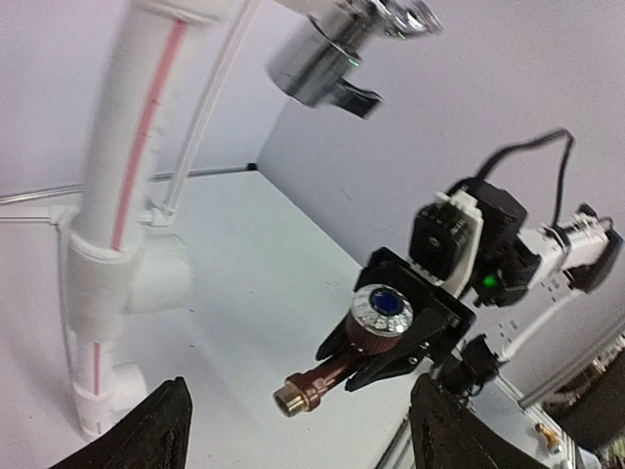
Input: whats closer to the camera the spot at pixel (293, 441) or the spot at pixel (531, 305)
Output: the spot at pixel (293, 441)
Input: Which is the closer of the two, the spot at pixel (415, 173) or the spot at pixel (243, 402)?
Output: the spot at pixel (243, 402)
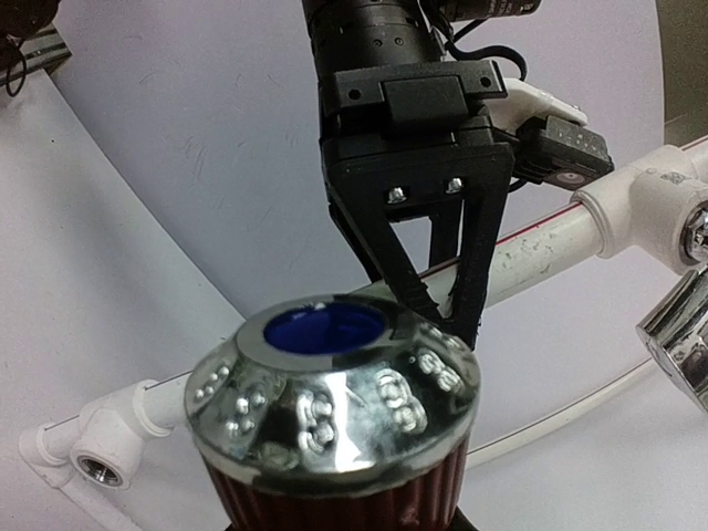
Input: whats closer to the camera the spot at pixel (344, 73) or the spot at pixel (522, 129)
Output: the spot at pixel (344, 73)
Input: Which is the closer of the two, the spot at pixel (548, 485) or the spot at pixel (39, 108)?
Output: the spot at pixel (39, 108)
